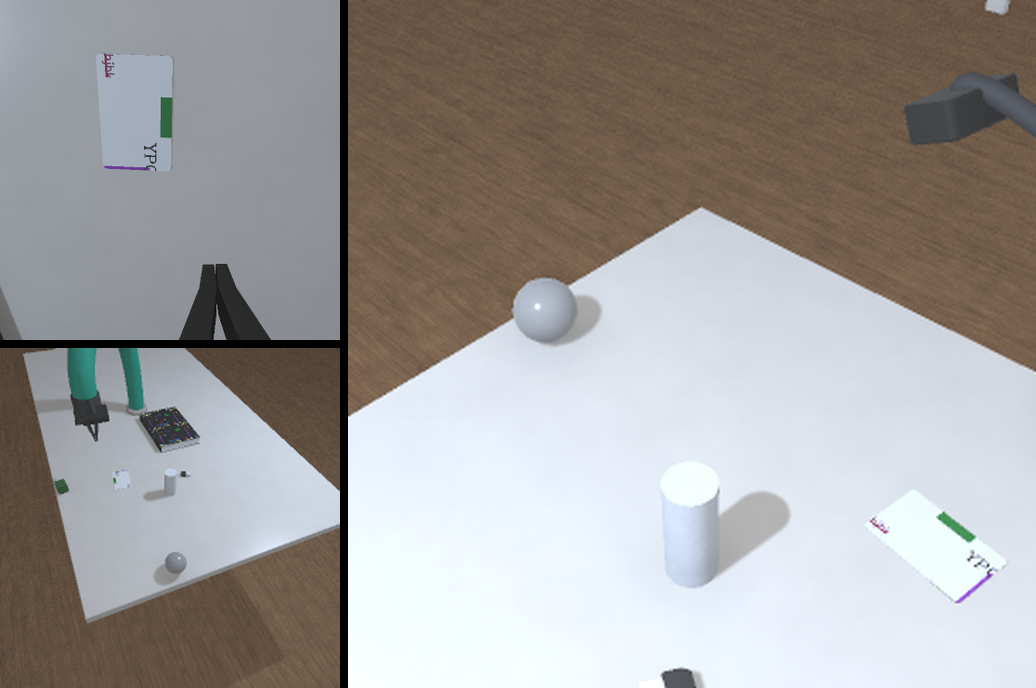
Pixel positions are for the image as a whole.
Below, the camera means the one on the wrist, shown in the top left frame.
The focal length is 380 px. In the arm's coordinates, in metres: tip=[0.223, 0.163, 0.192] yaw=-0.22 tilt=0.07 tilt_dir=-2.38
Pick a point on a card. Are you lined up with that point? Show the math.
Card: pixel (136, 110)
Going straight down, the gripper lands at: (209, 160)
Error right in the picture ≈ -0.054 m
Error up in the picture ≈ 0.039 m
Picture right, in the arm's axes = (cos(yaw), sin(yaw)) = (cos(-0.22), sin(-0.22)) = (0.976, -0.218)
Picture up, in the arm's axes = (-sin(yaw), cos(yaw)) = (0.218, 0.976)
Move = error right * picture right + error up * picture up = -0.054 * (0.976, -0.218) + 0.039 * (0.218, 0.976) = (-0.044, 0.050) m
Target = tip + move = (0.223, 0.163) + (-0.044, 0.050) = (0.179, 0.213) m
Length of the move = sqrt((-0.044)^2 + 0.050^2) = 0.067 m
Lined up (within 0.02 m)? 0.067 >= 0.02, so no
